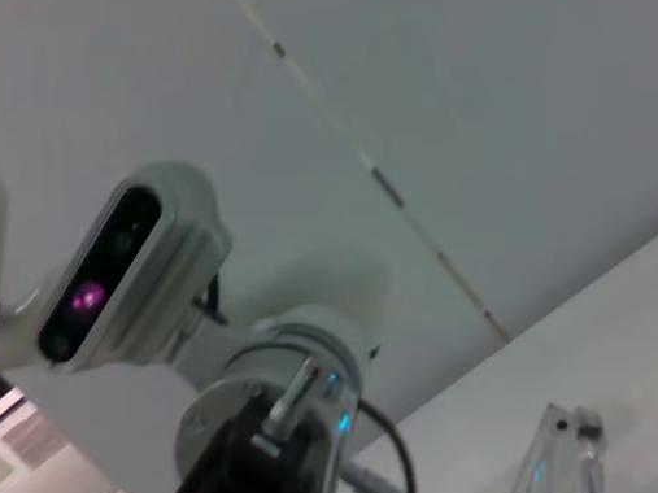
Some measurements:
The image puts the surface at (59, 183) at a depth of 67 centimetres.
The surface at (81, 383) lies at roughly 72 centimetres from the camera.
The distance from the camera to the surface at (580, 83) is 67 centimetres.
